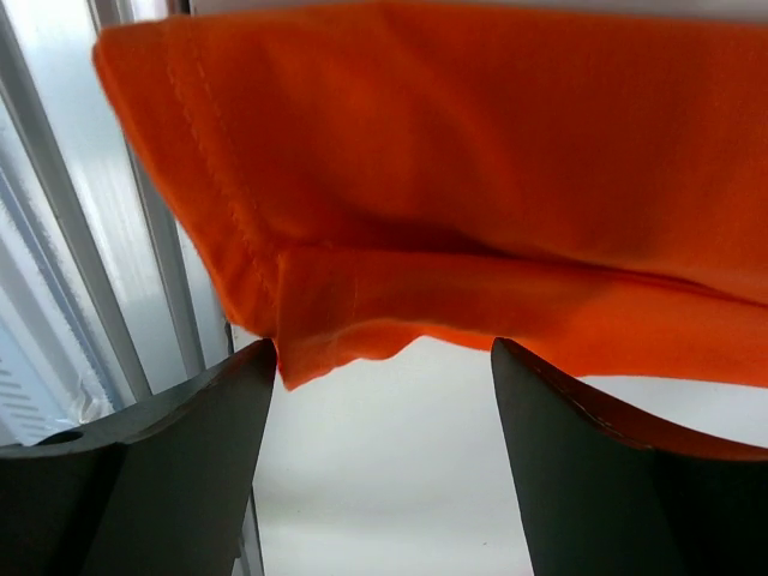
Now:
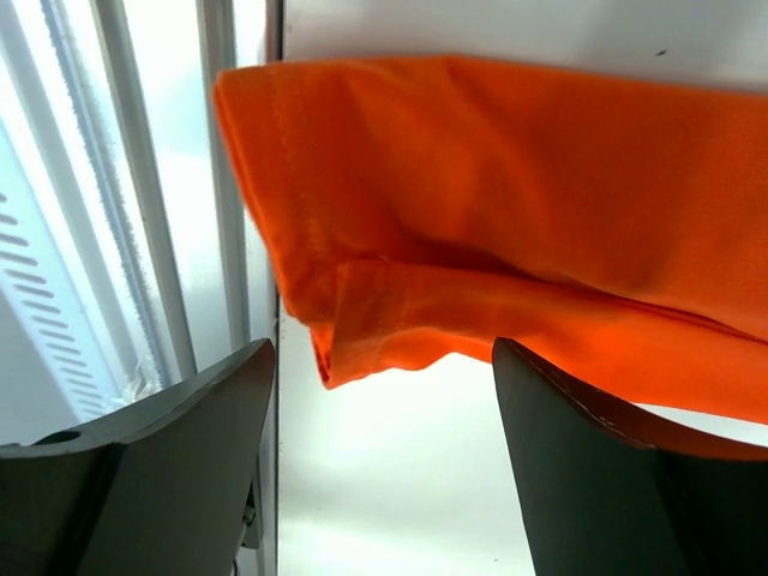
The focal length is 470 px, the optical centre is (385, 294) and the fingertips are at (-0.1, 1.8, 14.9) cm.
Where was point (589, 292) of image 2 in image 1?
[564, 263]
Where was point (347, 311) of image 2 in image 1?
[289, 306]
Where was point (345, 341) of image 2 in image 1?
[293, 339]
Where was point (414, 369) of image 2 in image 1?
[381, 357]
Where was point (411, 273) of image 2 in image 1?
[358, 258]
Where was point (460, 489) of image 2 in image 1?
[445, 477]
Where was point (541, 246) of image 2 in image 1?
[507, 216]
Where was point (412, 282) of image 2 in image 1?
[361, 269]
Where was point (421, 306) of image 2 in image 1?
[374, 295]
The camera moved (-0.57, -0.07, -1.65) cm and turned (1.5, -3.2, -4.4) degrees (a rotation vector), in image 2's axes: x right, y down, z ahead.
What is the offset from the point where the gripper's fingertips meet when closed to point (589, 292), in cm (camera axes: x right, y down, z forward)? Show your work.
Same point in image 1: (564, 263)
Lens distortion: small
Without the rotation = (564, 263) rotated by (-1.5, 3.2, 4.4) degrees = (596, 290)
Parallax in x = 596 - 589 = 7 px, too small to triangulate
Estimated depth ~ 15.0 cm
Right of the camera = (x - centre x) * depth / focal length = (589 - 385) * 15.0 / 470 = 6.5 cm
Down from the camera = (y - centre y) * depth / focal length = (292 - 294) * 15.0 / 470 = -0.1 cm
Offset = (right, down, depth) - fingertips = (6.5, -0.1, 15.0) - (-0.1, 1.8, 14.9) = (6.6, -1.9, 0.1) cm
Between the fingers? no
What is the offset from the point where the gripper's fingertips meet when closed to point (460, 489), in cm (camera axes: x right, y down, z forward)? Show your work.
Same point in image 1: (445, 477)
Lens distortion: small
Without the rotation = (445, 477) rotated by (-1.5, 3.2, 4.4) degrees = (458, 498)
Parallax in y = 498 - 489 = 9 px, too small to triangulate
Estimated depth ~ 29.3 cm
Right of the camera = (x - centre x) * depth / focal length = (460 - 385) * 29.3 / 470 = 4.7 cm
Down from the camera = (y - centre y) * depth / focal length = (489 - 294) * 29.3 / 470 = 12.2 cm
Offset = (right, down, depth) - fingertips = (4.7, 12.2, 29.3) - (-0.1, 1.8, 14.9) = (4.8, 10.4, 14.4) cm
Between the fingers? no
